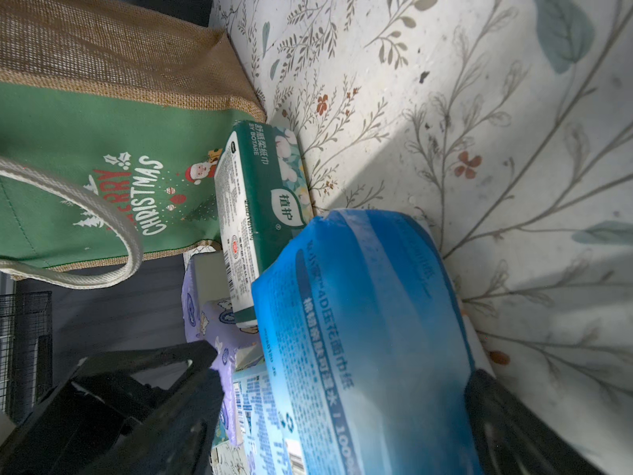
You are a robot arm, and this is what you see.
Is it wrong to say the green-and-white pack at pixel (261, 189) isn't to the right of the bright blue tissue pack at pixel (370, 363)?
No.
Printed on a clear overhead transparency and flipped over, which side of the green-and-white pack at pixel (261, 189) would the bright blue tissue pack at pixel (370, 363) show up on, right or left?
Left.
